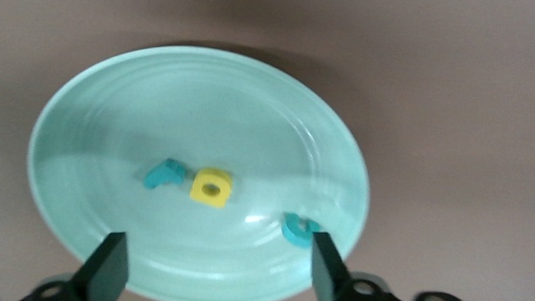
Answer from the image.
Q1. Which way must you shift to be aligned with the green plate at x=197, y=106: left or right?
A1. left

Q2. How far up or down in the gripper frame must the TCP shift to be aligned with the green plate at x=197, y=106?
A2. Up: 6.0 cm.

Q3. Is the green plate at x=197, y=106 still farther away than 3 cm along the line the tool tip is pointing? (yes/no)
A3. Yes.

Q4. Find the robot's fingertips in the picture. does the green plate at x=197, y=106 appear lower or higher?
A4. Higher.

